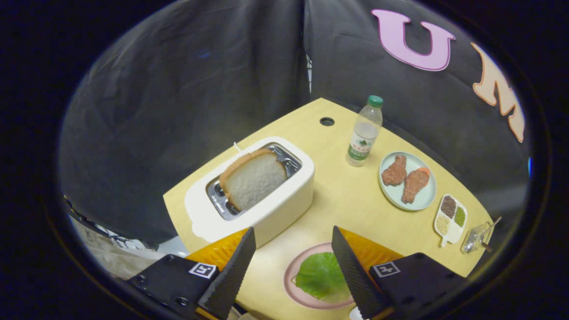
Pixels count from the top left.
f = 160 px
### How far does the round pink plate at x=288, y=276 lie from the point of view of this shot? [centimeters] Answer in JSON.
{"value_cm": 23.8}

### how far away is the pale yellow tabletop at x=341, y=195 from the camera in this shot
[centimeters] Answer in JSON.
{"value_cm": 37.6}

### What's the z-distance of the green cap at x=374, y=101 from the camera? [centimeters] Answer in JSON.
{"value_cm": 26.5}

### Is the spot at x=208, y=107 or the cream white toaster at x=262, y=203 the nearer one? Answer in JSON.
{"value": "cream white toaster at x=262, y=203"}

### How big is the depth gap between the spot at x=414, y=76 and the green leafy lettuce at x=320, y=276? [centimeters] Answer in JSON.
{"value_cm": 9.4}

### Looking at this photo, what's the depth of the spot at x=254, y=127? [centimeters] Answer in JSON.
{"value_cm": 74.2}

